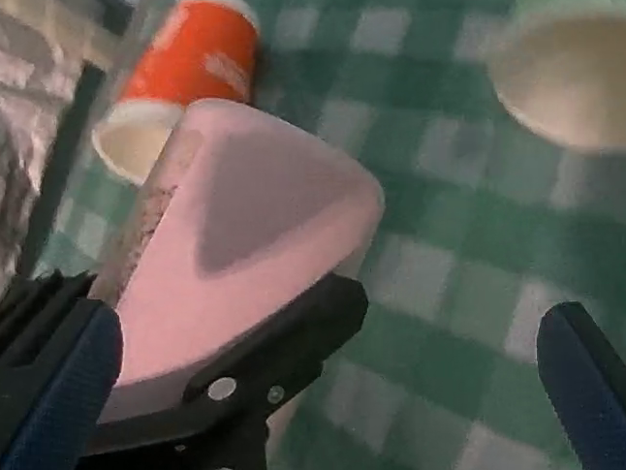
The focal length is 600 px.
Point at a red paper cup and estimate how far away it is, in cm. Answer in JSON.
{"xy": [203, 47], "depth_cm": 33.1}
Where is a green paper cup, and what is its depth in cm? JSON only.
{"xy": [607, 55], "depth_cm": 21.3}
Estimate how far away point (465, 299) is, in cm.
23.7
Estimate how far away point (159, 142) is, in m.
0.359
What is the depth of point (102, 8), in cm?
64.2
